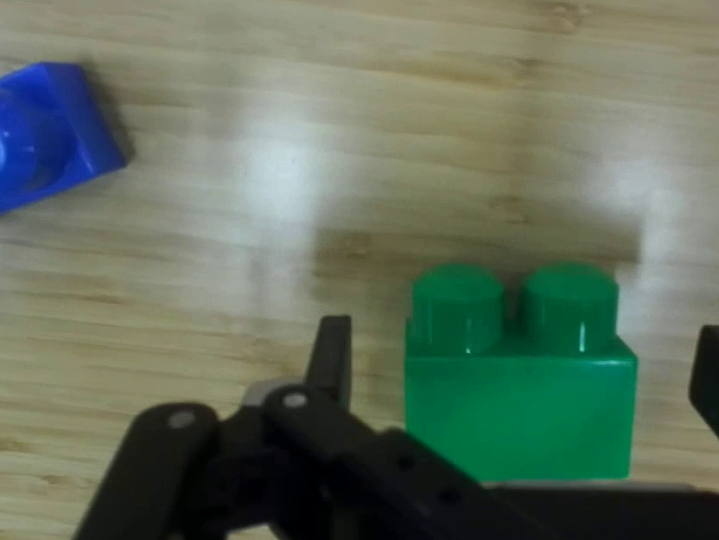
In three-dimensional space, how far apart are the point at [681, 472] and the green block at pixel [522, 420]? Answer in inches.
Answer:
3.7in.
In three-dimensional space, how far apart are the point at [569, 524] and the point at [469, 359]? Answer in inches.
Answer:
3.6in.
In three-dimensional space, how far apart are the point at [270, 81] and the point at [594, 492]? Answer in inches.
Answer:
5.8in.
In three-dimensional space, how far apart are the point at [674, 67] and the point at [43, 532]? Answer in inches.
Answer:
10.7in.
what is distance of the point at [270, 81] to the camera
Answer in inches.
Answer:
7.6in.
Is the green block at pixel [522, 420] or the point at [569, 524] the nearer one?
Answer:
The point at [569, 524].
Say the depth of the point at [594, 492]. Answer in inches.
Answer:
3.7in.
